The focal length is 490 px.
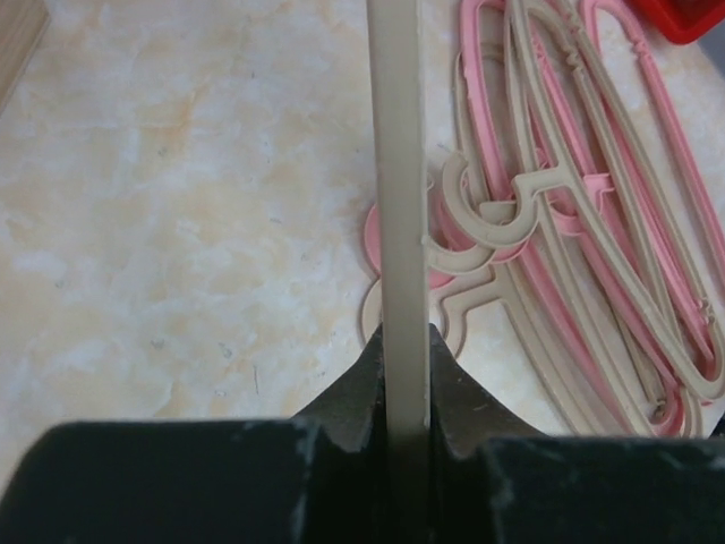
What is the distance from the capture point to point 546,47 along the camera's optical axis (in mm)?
450

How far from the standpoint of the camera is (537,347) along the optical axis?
36.4cm

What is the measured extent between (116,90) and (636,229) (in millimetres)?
398

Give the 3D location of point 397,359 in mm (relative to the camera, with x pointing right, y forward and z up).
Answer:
(6, 82, -15)

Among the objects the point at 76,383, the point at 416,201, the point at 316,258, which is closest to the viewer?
the point at 416,201

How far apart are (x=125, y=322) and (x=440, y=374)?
25.0cm

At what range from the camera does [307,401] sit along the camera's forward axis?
313 millimetres

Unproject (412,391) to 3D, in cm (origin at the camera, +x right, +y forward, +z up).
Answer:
(0.9, 8.2, -2.0)

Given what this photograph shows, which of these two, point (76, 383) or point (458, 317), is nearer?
point (76, 383)

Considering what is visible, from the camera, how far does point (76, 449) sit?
3.6cm

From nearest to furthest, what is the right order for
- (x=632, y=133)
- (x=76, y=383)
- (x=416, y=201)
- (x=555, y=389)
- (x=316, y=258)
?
(x=416, y=201) < (x=76, y=383) < (x=316, y=258) < (x=555, y=389) < (x=632, y=133)

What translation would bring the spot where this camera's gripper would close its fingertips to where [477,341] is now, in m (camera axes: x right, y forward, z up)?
(0.071, 0.207, -0.032)

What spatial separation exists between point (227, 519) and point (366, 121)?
0.368 m

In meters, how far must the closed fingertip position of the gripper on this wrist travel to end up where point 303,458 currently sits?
0.117

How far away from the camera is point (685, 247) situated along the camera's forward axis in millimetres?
405

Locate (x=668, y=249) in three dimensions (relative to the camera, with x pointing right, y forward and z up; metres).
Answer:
(0.272, 0.409, 0.020)

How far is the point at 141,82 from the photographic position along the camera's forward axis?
334mm

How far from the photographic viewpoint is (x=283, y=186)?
344 mm

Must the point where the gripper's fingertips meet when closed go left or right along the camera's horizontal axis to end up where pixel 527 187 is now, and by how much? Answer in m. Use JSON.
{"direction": "right", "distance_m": 0.107}

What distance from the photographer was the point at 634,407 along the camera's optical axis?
358 millimetres

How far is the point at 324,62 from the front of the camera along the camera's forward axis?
1.237 ft

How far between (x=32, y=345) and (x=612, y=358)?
37.7 cm

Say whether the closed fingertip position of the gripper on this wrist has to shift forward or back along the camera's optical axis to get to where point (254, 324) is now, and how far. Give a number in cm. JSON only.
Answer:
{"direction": "forward", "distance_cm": 16.8}

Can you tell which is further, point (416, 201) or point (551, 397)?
point (551, 397)

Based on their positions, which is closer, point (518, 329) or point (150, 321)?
point (150, 321)

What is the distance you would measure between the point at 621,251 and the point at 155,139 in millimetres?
341

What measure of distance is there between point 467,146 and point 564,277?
5.10 inches
